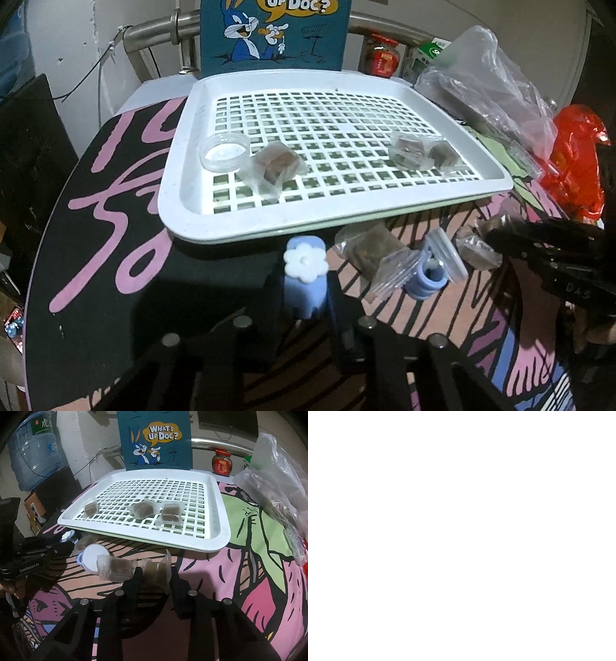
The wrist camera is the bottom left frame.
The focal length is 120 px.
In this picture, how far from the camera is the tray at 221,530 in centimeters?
12.1
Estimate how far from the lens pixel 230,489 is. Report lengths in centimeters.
25.7
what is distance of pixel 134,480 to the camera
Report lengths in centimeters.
31.8
